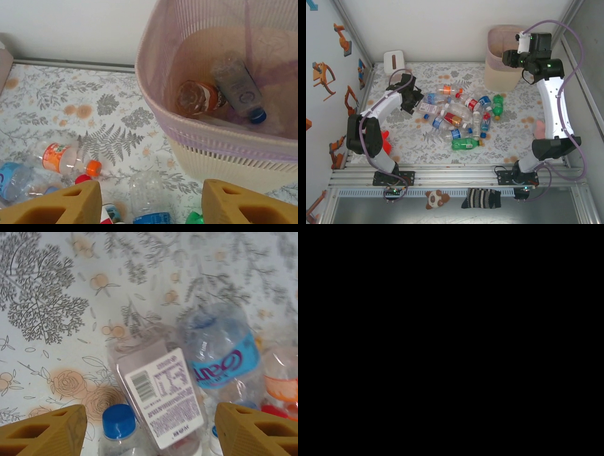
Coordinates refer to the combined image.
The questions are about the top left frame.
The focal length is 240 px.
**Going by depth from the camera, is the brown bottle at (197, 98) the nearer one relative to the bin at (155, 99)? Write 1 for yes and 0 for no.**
0

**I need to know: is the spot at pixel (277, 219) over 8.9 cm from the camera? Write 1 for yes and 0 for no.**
0

